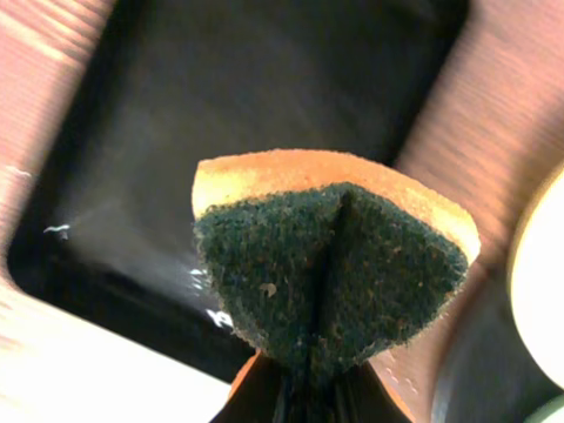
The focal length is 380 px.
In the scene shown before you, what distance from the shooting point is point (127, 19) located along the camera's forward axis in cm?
23.9

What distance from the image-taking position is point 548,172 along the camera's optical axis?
0.247 metres

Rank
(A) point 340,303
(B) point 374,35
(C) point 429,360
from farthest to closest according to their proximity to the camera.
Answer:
(C) point 429,360, (B) point 374,35, (A) point 340,303

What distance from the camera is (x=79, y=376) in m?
0.279

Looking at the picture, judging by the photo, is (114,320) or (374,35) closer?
(374,35)

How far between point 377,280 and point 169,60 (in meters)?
0.225

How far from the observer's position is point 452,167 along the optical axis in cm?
25.0

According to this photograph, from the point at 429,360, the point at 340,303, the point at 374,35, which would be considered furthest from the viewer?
the point at 429,360

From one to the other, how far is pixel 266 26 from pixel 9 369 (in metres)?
0.294

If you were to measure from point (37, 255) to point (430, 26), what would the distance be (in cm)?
29.9

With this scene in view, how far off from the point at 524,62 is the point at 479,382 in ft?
0.735

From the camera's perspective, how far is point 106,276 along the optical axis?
0.266 m

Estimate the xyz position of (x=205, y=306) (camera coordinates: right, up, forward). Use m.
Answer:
(-0.052, -0.065, 0.267)

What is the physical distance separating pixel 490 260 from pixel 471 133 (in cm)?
8.9

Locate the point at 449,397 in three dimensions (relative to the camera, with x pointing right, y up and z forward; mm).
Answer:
(120, -134, 264)

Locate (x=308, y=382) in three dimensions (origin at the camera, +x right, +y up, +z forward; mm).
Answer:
(5, -34, 74)

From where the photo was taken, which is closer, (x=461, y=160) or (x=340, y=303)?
(x=340, y=303)

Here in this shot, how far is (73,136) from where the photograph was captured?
0.254m

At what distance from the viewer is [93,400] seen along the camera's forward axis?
11.08 inches

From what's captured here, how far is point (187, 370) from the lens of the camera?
0.275 meters

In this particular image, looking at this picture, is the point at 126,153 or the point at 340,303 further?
the point at 126,153

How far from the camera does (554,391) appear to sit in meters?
0.263

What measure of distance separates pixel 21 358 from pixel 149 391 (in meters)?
0.092
